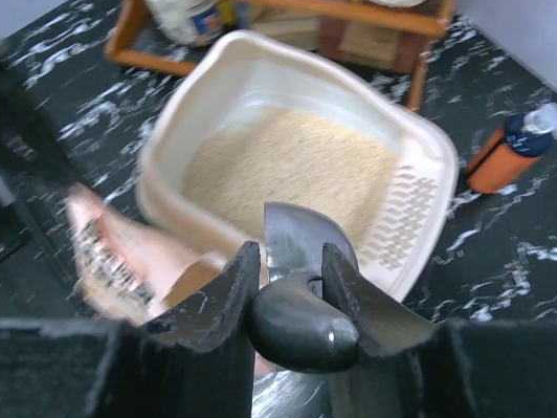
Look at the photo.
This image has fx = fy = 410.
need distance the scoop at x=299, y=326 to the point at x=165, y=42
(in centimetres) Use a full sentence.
The estimated distance from the point at x=165, y=42 to the scoop at x=299, y=326 is 70.3 cm.
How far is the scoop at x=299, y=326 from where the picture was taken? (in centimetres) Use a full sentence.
The camera sees the scoop at x=299, y=326 at a depth of 8.5 cm.
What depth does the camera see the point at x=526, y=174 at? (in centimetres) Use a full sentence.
Looking through the camera, the point at x=526, y=174 is about 56.8 cm away.
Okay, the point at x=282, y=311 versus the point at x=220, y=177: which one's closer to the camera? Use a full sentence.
Comparing the point at x=282, y=311 and the point at x=220, y=177, the smaller distance from the camera belongs to the point at x=282, y=311.
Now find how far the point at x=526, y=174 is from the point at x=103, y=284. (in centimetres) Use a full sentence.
The straight-line distance between the point at x=103, y=284 and the point at x=526, y=174 is 56.3 cm.
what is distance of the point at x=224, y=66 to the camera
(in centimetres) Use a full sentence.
Seen from the camera, the point at x=224, y=66 lies at a depth of 55.2 cm.
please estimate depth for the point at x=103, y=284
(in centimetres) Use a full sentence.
The point at x=103, y=284 lies at roughly 39.5 cm from the camera.
